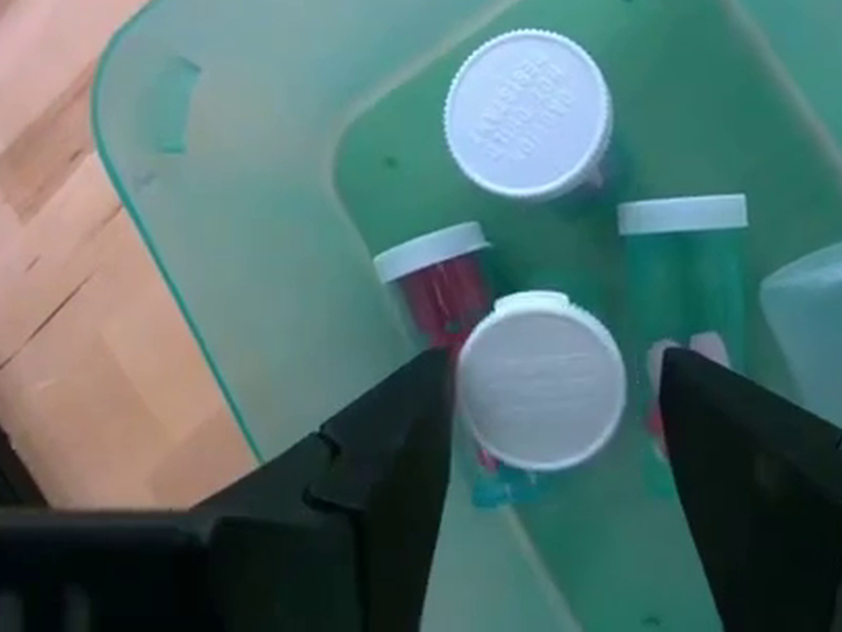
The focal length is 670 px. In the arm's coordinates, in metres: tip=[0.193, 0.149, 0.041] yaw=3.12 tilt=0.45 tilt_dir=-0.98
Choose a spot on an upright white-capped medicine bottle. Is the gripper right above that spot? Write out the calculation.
Upright white-capped medicine bottle: at (544, 384)
Where the gripper would land: (571, 381)
Offset right in the picture ≈ -0.005 m
Offset up in the picture ≈ -0.001 m
Picture right, in the arm's axes = (cos(yaw), sin(yaw)) = (cos(3.12), sin(3.12)) = (-1.000, 0.022)
Picture up, in the arm's axes = (-sin(yaw), cos(yaw)) = (-0.022, -1.000)
Move = offset right * picture right + offset up * picture up = -0.005 * (-1.000, 0.022) + (-0.001) * (-0.022, -1.000) = (0.005, 0.001) m
Goal = tip + move = (0.193, 0.149) + (0.005, 0.001) = (0.198, 0.150) m
Distance to move = sqrt(0.005^2 + 0.001^2) = 0.005 m
Lined up (within 0.02 m)? 0.005 < 0.02, so yes
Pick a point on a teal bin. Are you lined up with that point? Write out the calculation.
Teal bin: at (195, 197)
Where the gripper would land: (571, 381)
Offset right in the picture ≈ -0.127 m
Offset up in the picture ≈ 0.041 m
Picture right, in the arm's axes = (cos(yaw), sin(yaw)) = (cos(3.12), sin(3.12)) = (-1.000, 0.022)
Picture up, in the arm's axes = (-sin(yaw), cos(yaw)) = (-0.022, -1.000)
Move = offset right * picture right + offset up * picture up = -0.127 * (-1.000, 0.022) + 0.041 * (-0.022, -1.000) = (0.126, -0.044) m
Goal = tip + move = (0.193, 0.149) + (0.126, -0.044) = (0.319, 0.105) m
Distance to move = sqrt(0.126^2 + (-0.044)^2) = 0.133 m
Lined up (within 0.02 m)? 0.133 >= 0.02, so no
